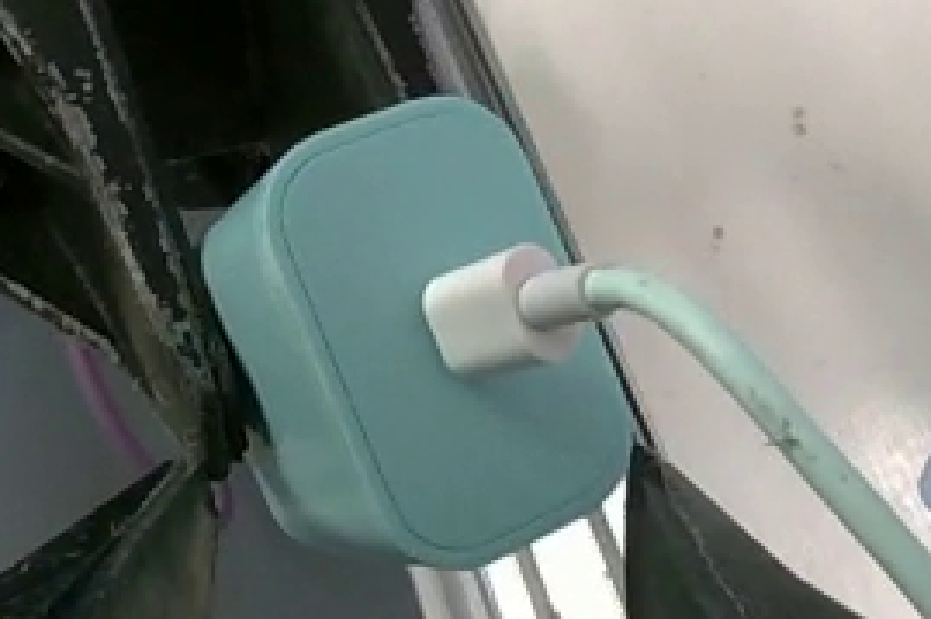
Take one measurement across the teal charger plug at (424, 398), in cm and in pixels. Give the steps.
Real size ~ 4.1 cm
Endpoints: (319, 137), (490, 560)
Size in pixels = sqrt((490 - 319)**2 + (560 - 137)**2) = 456 px
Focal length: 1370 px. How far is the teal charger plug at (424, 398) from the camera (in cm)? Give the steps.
Depth = focal length * real size / size in pixels = 1370 * 4.1 / 456 = 12.3 cm
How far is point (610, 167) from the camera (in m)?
0.451
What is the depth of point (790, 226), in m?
0.398
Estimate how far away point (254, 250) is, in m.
0.123
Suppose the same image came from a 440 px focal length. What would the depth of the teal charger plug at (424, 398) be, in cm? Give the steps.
Depth = focal length * real size / size in pixels = 440 * 4.1 / 456 = 4.0 cm
